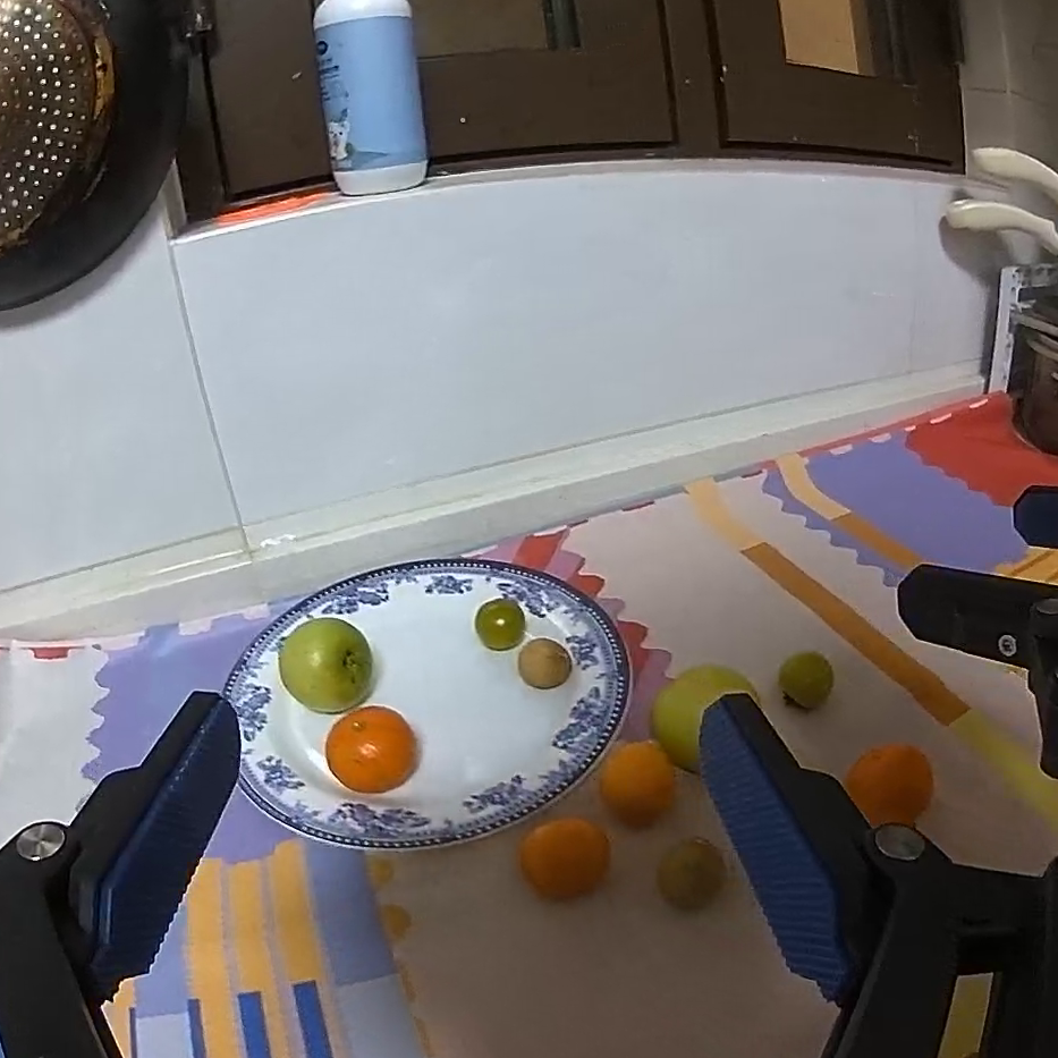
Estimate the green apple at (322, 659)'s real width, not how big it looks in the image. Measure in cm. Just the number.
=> 4.9
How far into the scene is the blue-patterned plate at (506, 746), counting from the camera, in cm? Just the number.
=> 32.4
